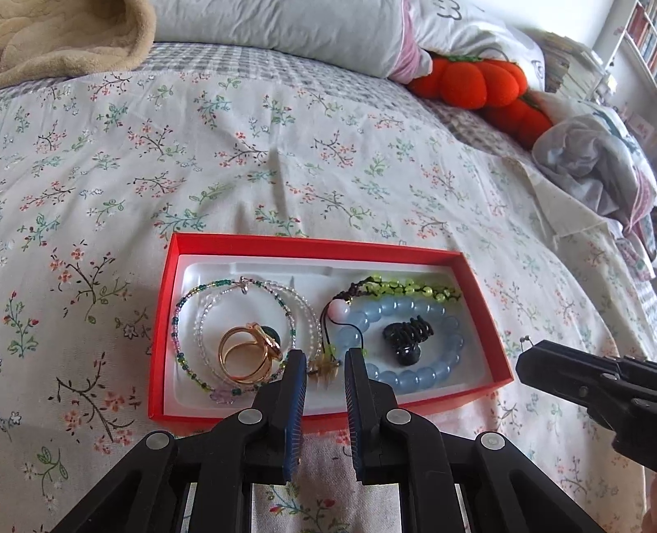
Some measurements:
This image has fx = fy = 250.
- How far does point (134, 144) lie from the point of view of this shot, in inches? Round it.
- 11 inches.
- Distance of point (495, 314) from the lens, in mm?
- 251 millimeters.
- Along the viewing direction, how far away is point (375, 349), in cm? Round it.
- 15 centimeters.
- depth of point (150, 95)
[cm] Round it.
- 28 centimeters.
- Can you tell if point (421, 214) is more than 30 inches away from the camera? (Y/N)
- N.
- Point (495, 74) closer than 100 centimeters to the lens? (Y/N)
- Y.
